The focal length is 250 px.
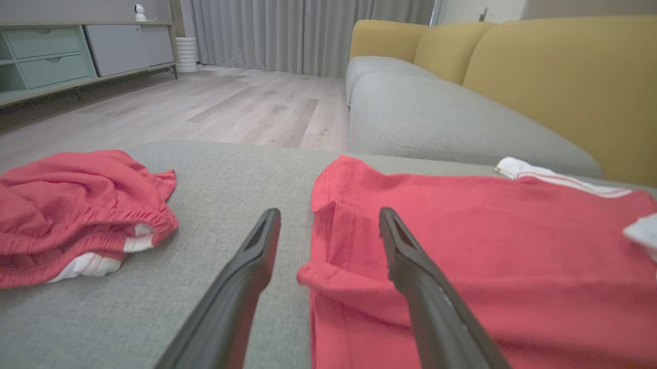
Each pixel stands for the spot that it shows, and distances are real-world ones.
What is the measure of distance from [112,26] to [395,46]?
7.530 ft

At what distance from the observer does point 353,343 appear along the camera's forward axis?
132mm

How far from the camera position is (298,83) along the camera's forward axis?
110.71 inches

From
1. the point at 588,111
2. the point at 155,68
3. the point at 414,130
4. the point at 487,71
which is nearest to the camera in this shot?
the point at 414,130

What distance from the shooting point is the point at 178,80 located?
2.44 metres

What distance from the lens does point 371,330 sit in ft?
0.45

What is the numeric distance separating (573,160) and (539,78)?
48.0cm

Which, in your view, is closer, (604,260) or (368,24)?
(604,260)

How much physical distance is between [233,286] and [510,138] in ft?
2.30

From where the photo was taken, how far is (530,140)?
22.80 inches

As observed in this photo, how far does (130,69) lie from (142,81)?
0.47m

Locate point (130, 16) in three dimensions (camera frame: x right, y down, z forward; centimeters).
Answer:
(-175.8, -160.0, 211.1)

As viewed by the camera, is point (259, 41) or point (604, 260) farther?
point (259, 41)

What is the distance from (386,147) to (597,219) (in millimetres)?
383

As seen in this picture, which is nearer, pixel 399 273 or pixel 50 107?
pixel 399 273

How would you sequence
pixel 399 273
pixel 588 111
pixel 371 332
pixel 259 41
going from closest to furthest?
pixel 399 273 → pixel 371 332 → pixel 588 111 → pixel 259 41

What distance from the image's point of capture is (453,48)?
5.093 ft

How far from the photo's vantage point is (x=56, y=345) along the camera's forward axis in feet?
0.42

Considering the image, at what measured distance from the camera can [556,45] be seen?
0.79m

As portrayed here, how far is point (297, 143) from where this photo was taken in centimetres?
135.0

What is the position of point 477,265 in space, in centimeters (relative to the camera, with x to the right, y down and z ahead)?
(11.2, 5.2, 18.8)

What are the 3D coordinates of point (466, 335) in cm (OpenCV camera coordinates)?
(3.2, 3.3, 5.7)

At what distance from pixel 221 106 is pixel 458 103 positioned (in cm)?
159.5
